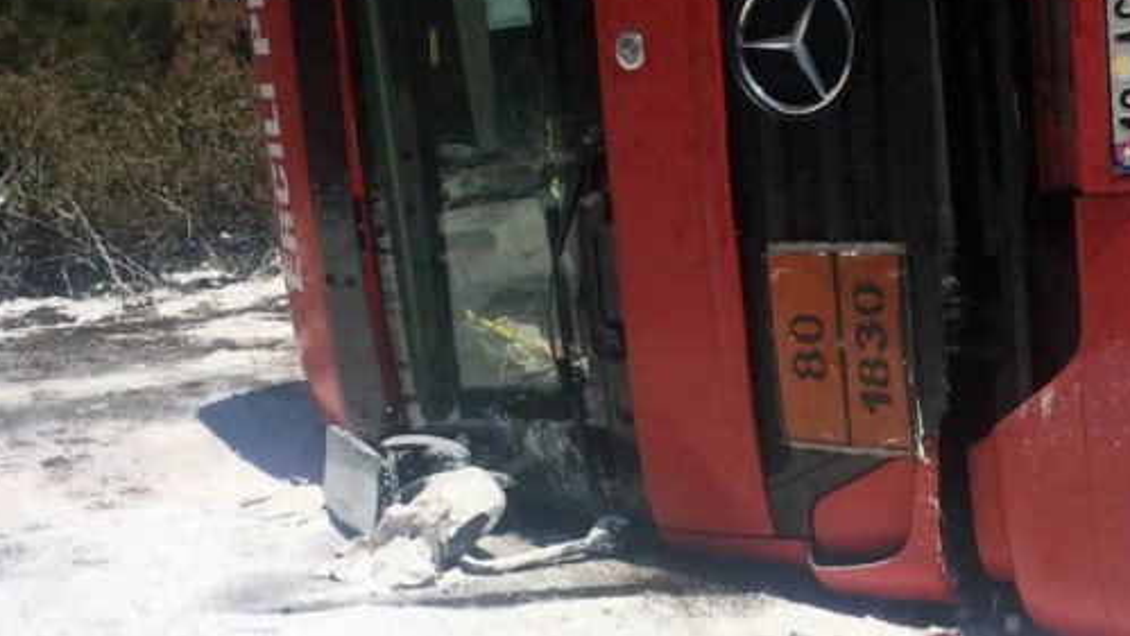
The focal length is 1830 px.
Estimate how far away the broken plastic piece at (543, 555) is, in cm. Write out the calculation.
Edges: (460, 569), (624, 534)
Physical size ≈ 33.8 cm
Size in pixels = √((624 − 460)² + (569 − 534)²) = 168 px
Depth = focal length × physical size / size in pixels = 1830 × 33.8 / 168 = 368.2 cm
